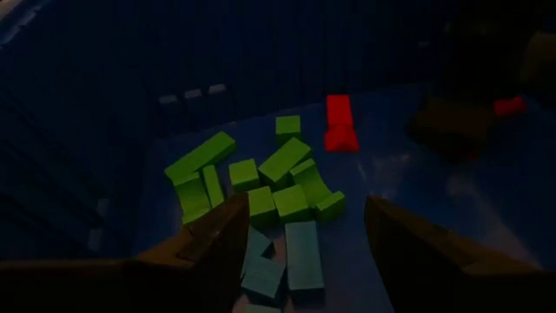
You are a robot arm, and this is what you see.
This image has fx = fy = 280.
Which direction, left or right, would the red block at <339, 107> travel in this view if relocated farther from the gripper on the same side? right
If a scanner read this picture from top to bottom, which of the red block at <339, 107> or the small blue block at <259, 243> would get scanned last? the small blue block
